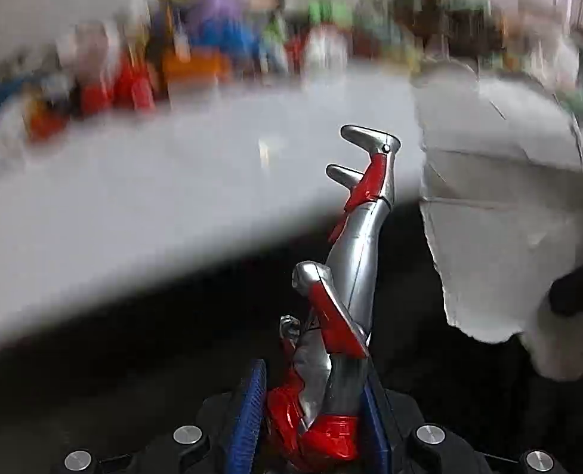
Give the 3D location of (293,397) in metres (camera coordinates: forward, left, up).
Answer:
(0.096, 0.000, -0.044)

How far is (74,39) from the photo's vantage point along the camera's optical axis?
30.3cm

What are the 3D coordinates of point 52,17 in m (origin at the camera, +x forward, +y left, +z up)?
(1.294, 1.174, 1.125)

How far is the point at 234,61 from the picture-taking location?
36.8cm

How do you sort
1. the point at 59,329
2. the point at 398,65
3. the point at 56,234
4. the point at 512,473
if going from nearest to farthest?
the point at 512,473
the point at 59,329
the point at 56,234
the point at 398,65

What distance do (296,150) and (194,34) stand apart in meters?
0.212

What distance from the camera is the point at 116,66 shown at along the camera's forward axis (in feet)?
1.095

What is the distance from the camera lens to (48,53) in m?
1.296

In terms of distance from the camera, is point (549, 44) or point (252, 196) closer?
point (252, 196)

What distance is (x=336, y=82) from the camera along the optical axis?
39.4 cm

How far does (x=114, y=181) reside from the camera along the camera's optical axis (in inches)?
9.77

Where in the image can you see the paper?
(493, 224)

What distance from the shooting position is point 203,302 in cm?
18.7

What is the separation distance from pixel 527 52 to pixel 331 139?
1.606 feet

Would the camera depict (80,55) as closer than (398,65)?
Yes

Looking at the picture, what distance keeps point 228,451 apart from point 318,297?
4.5 centimetres

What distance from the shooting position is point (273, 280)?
198mm

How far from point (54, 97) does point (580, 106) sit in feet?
2.152
